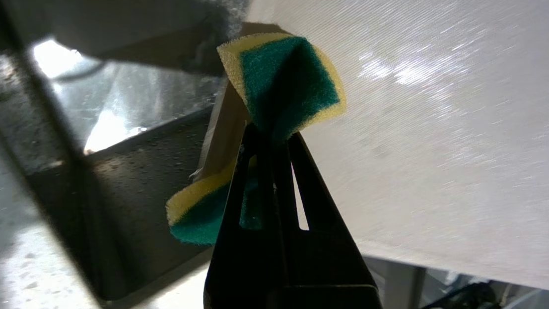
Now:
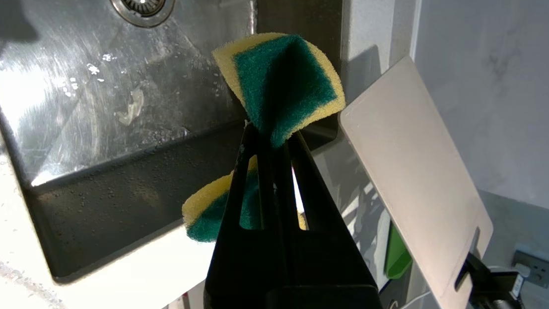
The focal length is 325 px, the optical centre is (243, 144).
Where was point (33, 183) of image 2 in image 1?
[85, 152]
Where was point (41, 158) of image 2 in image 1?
[92, 120]
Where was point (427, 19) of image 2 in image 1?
out of view
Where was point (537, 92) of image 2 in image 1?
out of view
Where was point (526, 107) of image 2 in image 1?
out of view
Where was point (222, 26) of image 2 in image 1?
out of view
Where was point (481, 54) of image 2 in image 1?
out of view
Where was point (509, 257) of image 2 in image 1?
out of view
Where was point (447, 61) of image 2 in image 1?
out of view
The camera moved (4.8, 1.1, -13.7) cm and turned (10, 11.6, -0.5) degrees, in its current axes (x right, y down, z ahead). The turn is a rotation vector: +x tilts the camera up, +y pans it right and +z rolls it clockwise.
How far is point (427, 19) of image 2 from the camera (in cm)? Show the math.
Match in image 1: out of view, so can't triangulate
Depth by eye ≈ 61.8 cm
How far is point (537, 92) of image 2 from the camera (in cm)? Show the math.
Match in image 1: out of view, so can't triangulate
Depth by eye ≈ 54.9 cm
